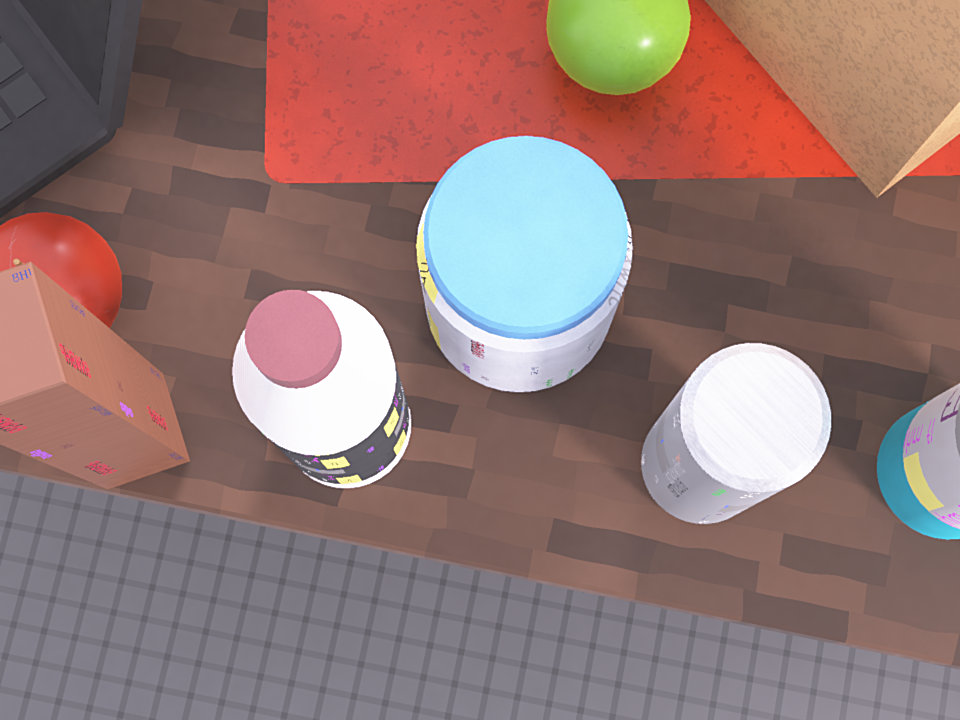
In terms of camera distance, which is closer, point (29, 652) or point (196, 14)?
point (196, 14)

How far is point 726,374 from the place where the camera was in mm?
488

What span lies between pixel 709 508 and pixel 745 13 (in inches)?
9.21

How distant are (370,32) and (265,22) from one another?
5.0 centimetres

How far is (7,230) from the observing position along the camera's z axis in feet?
1.918

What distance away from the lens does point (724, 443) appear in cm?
48.3

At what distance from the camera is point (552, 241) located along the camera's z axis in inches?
20.57

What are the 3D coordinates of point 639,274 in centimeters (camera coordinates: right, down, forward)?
(7.3, -3.9, 63.4)

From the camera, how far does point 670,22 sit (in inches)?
23.77

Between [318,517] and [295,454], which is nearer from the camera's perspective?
[295,454]

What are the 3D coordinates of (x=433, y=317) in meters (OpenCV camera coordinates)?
(-0.019, -0.017, 0.569)

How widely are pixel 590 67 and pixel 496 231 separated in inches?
4.95

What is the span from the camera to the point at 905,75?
0.550m

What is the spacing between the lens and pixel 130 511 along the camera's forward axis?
122.5 cm

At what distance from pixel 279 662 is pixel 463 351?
70.0cm

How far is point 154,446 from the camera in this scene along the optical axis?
1.851ft

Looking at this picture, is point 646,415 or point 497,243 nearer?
point 497,243
